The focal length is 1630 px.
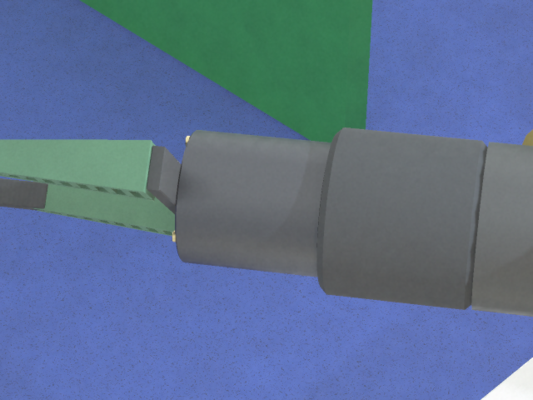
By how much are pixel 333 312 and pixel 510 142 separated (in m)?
0.42

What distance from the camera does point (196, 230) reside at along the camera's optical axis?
2.304 feet

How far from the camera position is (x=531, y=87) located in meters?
2.31

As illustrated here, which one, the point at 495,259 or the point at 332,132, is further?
the point at 332,132

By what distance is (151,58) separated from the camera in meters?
2.36

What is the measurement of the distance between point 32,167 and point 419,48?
1737 mm

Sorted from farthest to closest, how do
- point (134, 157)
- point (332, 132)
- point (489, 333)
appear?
point (332, 132) → point (489, 333) → point (134, 157)

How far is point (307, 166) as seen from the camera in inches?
27.45

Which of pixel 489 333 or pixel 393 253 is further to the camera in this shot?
pixel 489 333

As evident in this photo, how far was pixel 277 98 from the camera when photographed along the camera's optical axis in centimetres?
221.4

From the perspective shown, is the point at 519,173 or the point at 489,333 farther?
the point at 489,333

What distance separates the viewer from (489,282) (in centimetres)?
68.0

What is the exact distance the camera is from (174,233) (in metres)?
0.71

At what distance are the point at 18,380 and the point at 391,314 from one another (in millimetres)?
446

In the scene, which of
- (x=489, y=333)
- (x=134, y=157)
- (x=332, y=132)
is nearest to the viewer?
(x=134, y=157)

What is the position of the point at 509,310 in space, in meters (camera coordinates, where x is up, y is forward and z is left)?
(-0.047, 0.696, -0.104)

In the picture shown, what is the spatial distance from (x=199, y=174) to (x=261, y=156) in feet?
0.09

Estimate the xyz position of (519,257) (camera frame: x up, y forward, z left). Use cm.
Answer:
(-2.3, 67.2, -10.4)

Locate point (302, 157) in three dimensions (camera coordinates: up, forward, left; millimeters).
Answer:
(18, 701, -16)

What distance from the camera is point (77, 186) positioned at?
0.69 metres

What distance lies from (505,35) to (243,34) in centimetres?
43.3

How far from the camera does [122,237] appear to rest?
2.06 m

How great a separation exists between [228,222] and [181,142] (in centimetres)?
151.5
